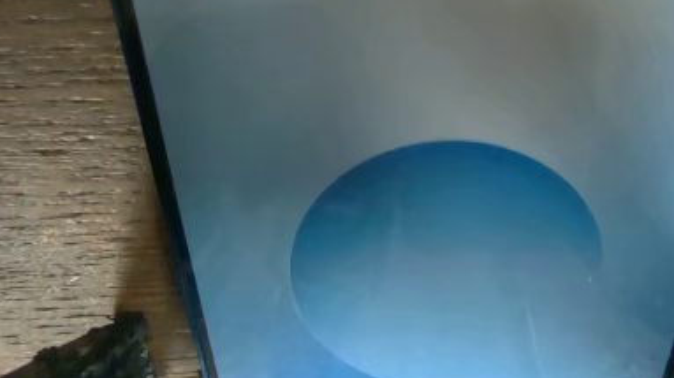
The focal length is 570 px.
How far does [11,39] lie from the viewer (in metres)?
0.078

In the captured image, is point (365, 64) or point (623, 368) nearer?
point (365, 64)

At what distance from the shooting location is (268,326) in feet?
0.296

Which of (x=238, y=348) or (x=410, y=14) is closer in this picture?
(x=410, y=14)

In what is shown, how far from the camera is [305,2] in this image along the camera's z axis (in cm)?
6.3

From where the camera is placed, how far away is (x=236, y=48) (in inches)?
2.66

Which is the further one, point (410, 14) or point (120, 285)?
point (120, 285)

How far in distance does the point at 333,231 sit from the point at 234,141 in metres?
0.018

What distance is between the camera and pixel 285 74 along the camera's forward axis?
6.9 cm

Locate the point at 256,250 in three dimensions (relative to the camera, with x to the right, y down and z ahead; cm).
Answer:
(-1.1, 0.9, 8.3)

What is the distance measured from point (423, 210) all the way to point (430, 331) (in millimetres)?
22

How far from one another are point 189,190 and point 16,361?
0.055 metres

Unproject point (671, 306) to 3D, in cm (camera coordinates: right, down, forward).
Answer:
(5.0, 1.8, 8.1)

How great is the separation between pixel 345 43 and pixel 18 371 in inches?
2.34

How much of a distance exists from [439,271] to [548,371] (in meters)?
0.027

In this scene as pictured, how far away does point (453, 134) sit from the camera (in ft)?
0.229

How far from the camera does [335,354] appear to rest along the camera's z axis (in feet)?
0.302

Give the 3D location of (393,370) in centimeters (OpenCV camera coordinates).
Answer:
(0.9, 2.9, 9.2)

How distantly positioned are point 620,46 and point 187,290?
6.8cm

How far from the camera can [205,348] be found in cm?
9.5

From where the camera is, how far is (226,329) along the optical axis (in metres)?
0.092
